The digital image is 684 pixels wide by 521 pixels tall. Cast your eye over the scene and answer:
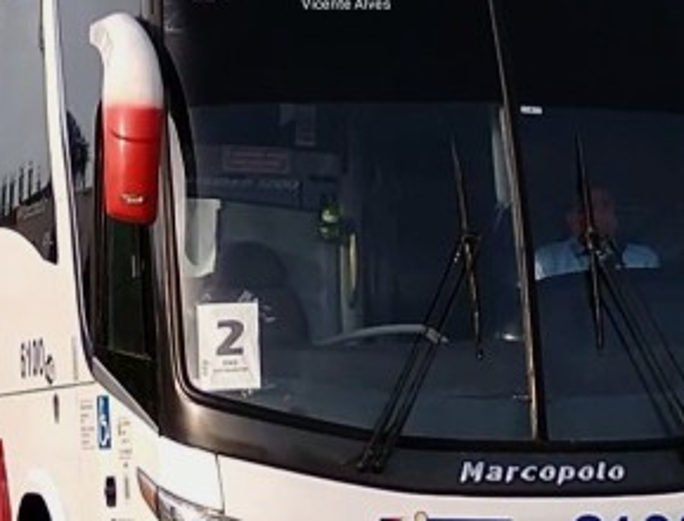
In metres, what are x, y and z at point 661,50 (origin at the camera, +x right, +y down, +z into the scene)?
(1.21, -0.79, 10.49)

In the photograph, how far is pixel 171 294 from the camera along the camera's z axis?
9.99 metres

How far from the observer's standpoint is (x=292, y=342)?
32.0ft

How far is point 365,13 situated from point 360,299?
1.21 meters

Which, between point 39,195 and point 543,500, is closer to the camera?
point 543,500

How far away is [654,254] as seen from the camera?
10.1 m

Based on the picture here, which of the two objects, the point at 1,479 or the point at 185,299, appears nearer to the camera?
the point at 185,299

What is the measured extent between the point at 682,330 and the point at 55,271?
9.62ft

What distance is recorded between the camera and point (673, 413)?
32.0ft

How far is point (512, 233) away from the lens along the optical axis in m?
9.92

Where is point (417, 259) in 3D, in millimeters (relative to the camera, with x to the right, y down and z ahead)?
(272, -4, 9893)

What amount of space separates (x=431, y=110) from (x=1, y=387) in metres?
3.44

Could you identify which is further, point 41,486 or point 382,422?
point 41,486

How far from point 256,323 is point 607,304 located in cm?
126

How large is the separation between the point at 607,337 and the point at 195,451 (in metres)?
1.52

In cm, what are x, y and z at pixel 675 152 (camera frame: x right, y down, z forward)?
(124, -40, 1027)

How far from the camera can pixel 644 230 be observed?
10.1 metres

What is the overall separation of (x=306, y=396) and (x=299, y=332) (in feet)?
0.83

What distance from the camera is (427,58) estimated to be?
10.3 meters

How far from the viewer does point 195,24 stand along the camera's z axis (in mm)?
10247

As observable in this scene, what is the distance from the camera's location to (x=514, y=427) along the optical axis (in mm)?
9644
